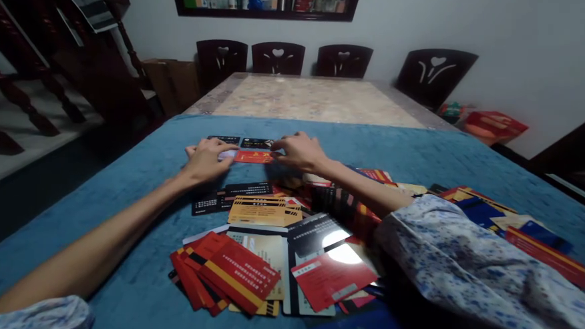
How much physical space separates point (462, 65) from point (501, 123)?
753mm

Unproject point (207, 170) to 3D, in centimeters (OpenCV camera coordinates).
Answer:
(-13.7, 1.4, 32.4)

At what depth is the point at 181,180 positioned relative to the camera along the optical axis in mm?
302

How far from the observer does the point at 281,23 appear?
1422mm

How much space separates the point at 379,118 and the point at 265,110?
1.321 ft

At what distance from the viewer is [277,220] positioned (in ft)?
1.08

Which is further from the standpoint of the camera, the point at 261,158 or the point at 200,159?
the point at 261,158

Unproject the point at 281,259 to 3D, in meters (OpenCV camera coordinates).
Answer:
(-0.016, 0.158, 0.284)

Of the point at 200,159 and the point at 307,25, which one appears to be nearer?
the point at 200,159

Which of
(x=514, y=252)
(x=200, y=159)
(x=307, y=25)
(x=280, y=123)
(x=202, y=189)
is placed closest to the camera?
(x=514, y=252)

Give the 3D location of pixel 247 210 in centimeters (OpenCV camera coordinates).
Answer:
(-7.5, 9.7, 34.1)

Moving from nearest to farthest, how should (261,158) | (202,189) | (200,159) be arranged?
(200,159) < (202,189) < (261,158)

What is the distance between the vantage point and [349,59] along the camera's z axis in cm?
159.8

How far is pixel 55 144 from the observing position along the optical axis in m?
0.97

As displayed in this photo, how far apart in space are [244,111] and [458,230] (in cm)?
66.6

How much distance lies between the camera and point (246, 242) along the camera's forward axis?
0.30 meters

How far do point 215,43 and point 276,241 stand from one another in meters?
1.90

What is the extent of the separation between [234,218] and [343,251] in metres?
0.16

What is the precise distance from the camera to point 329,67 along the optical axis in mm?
1608

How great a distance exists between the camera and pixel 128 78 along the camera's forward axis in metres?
1.12

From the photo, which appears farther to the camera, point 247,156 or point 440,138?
point 440,138

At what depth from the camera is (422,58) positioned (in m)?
1.58

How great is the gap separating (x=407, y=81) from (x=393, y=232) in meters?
1.88
